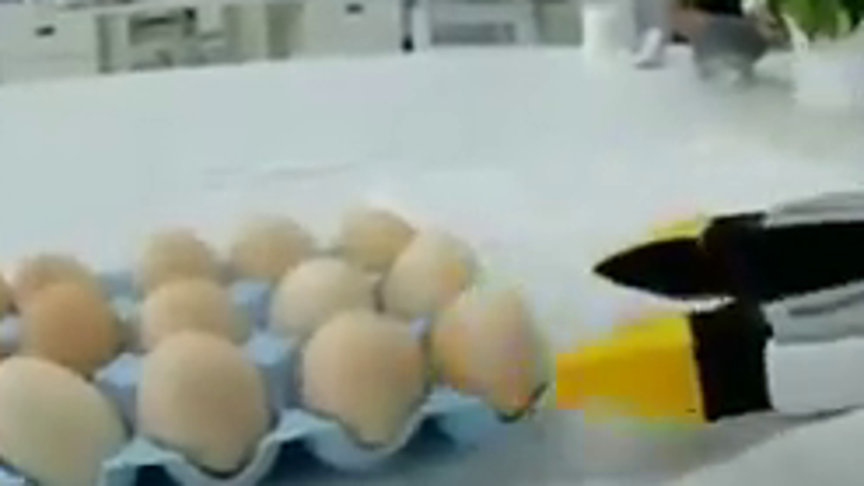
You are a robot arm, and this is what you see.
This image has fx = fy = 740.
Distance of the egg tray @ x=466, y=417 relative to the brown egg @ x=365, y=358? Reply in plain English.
The distance separating the brown egg @ x=365, y=358 and the egg tray @ x=466, y=417 is roughly 4.1 centimetres.
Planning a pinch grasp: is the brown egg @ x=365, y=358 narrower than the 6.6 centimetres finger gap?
Yes.
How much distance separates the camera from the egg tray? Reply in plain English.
Seen from the camera, the egg tray lies at a depth of 22.9 centimetres.
